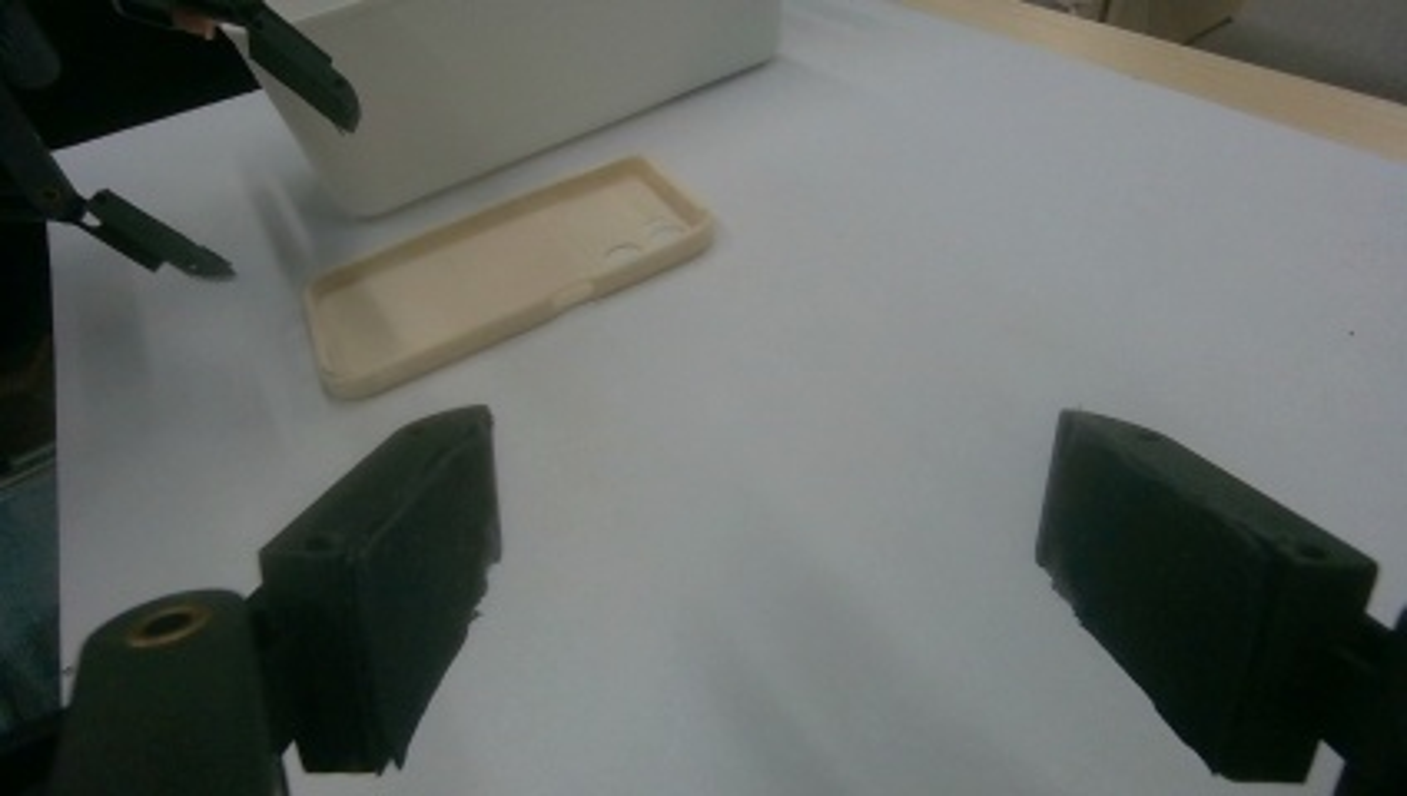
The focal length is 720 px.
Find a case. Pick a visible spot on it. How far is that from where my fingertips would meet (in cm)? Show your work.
Where the fingertips would meet: at (758, 453), depth ≈ 11.2 cm
Case: at (506, 263), depth ≈ 31.0 cm
Ahead = object depth - fingertip depth = 31.0 - 11.2 = 19.8 cm
Right of the fingertips ≈ -9.3 cm
Down from the fingertips ≈ -6.7 cm
Distance = sqrt(ahead^2 + right^2 + down^2) = sqrt(19.8^2 + (-9.3)^2 + (-6.7)^2) = 22.9 cm
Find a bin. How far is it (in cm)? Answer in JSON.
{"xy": [512, 84], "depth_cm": 34.1}
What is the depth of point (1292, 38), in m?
1.774
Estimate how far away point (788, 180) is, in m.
0.333
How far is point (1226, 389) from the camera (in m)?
0.226
